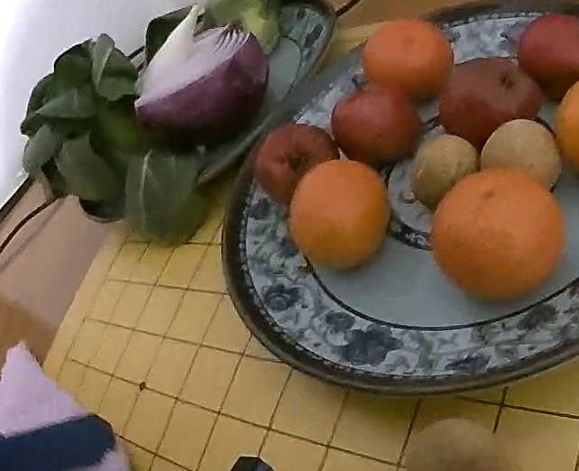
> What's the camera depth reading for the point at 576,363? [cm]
12.7 centimetres
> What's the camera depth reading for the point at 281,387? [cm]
17.6 centimetres
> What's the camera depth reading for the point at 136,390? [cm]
21.7 centimetres
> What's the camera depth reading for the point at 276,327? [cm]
16.9 centimetres
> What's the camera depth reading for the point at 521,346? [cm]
12.7 centimetres
